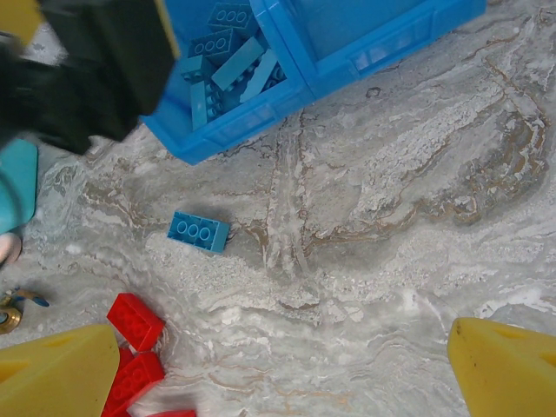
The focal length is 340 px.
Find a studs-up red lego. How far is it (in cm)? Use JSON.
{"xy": [130, 316], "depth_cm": 36.7}
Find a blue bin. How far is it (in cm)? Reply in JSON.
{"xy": [328, 43], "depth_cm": 35.7}
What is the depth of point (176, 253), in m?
0.387
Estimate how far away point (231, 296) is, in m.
0.344
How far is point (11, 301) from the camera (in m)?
0.477
